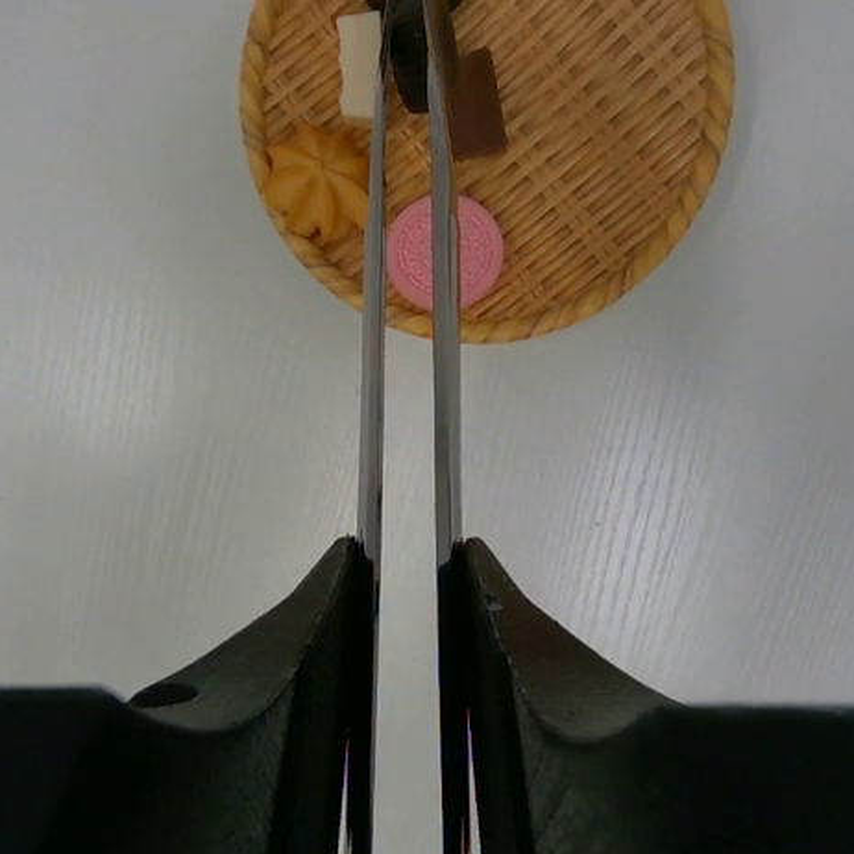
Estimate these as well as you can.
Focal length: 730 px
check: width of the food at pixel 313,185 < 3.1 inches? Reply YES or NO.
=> YES
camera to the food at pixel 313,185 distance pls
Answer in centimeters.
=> 26.0 centimeters
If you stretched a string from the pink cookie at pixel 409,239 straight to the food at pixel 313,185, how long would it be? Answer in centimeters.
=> 3.9 centimeters
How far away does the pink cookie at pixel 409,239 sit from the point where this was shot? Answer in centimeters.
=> 26.8 centimeters
